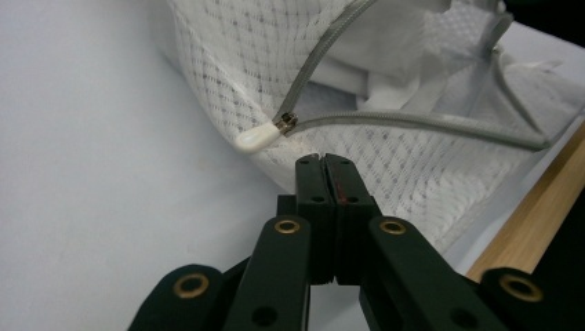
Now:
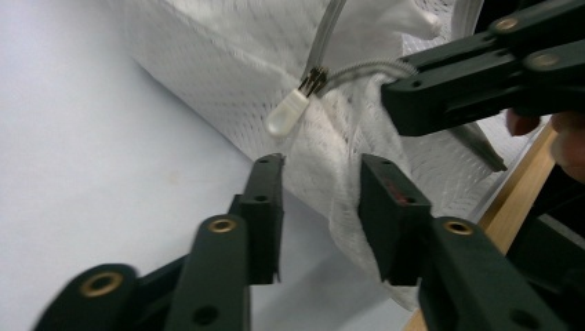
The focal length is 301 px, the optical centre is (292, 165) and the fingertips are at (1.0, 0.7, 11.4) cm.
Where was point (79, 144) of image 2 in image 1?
[113, 135]
